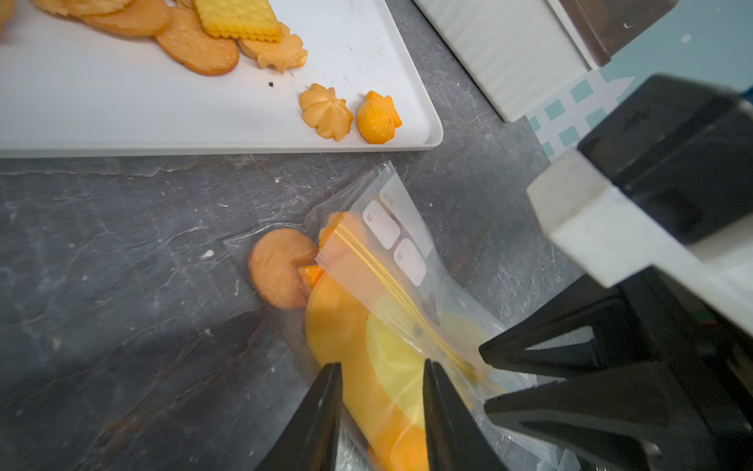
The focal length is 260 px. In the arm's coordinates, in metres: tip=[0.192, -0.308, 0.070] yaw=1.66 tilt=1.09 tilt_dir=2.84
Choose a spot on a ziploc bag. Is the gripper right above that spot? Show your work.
Ziploc bag: at (377, 309)
Going straight down, the gripper lands at: (314, 378)
Offset right in the image ≈ 0.020 m
Offset up in the image ≈ 0.029 m
Image right, in the arm's axes = (cos(yaw), sin(yaw)) = (cos(1.66), sin(1.66)) = (-0.089, 0.996)
Image up, in the arm's axes = (-sin(yaw), cos(yaw)) = (-0.996, -0.089)
Move = offset right × image right + offset up × image up = 0.020 × (-0.089, 0.996) + 0.029 × (-0.996, -0.089) = (-0.031, 0.017) m
Goal = tip + move = (0.192, -0.308) + (-0.031, 0.017) = (0.161, -0.291) m
Distance to move = √((-0.031)² + 0.017²) = 0.035 m
Lined up (within 0.02 m)? 0.035 ≥ 0.02, so no
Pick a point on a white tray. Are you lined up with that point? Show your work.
White tray: at (98, 95)
Going straight down, the gripper lands at: (314, 378)
Offset right in the image ≈ -0.123 m
Offset up in the image ≈ 0.108 m
Image right, in the arm's axes = (cos(yaw), sin(yaw)) = (cos(1.66), sin(1.66)) = (-0.089, 0.996)
Image up, in the arm's axes = (-sin(yaw), cos(yaw)) = (-0.996, -0.089)
Move = offset right × image right + offset up × image up = -0.123 × (-0.089, 0.996) + 0.108 × (-0.996, -0.089) = (-0.097, -0.132) m
Goal = tip + move = (0.192, -0.308) + (-0.097, -0.132) = (0.095, -0.440) m
Distance to move = √((-0.097)² + (-0.132)²) = 0.164 m
Lined up (within 0.02 m)? 0.164 ≥ 0.02, so no
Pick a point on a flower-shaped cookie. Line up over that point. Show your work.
Flower-shaped cookie: at (328, 115)
Going straight down, the gripper lands at: (314, 378)
Offset right in the image ≈ -0.016 m, ignoring height (the point only appears right of the landing spot because of the viewpoint)
Offset up in the image ≈ 0.159 m
Image right, in the arm's axes = (cos(yaw), sin(yaw)) = (cos(1.66), sin(1.66)) = (-0.089, 0.996)
Image up, in the arm's axes = (-sin(yaw), cos(yaw)) = (-0.996, -0.089)
Move = offset right × image right + offset up × image up = -0.016 × (-0.089, 0.996) + 0.159 × (-0.996, -0.089) = (-0.157, -0.030) m
Goal = tip + move = (0.192, -0.308) + (-0.157, -0.030) = (0.035, -0.338) m
Distance to move = √((-0.157)² + (-0.030)²) = 0.160 m
Already lined up (within 0.02 m)? 0.160 ≥ 0.02, so no
